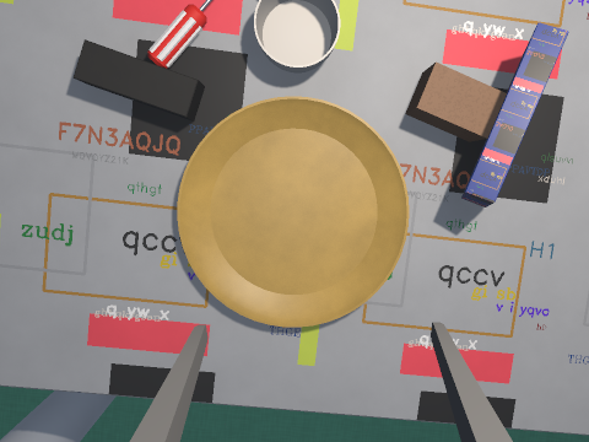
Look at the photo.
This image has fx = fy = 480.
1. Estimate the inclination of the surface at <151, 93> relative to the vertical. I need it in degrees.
~90°
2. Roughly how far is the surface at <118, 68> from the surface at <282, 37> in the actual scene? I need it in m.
~0.143 meters
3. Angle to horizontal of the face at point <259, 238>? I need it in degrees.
~0°
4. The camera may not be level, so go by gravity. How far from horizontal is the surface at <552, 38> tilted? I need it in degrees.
~18°
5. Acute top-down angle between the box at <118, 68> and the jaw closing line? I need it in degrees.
~19°
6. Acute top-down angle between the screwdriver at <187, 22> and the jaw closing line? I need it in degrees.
~48°
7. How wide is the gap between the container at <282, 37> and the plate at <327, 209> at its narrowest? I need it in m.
~0.021 meters
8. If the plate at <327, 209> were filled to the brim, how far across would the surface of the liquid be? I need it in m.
~0.204 meters
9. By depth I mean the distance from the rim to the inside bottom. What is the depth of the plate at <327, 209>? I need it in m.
~0.015 meters
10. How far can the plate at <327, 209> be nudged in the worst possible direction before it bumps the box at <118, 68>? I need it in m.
~0.020 meters
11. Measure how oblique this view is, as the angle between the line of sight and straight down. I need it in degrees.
~5°
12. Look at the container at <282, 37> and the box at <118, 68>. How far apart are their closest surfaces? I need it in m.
~0.059 meters
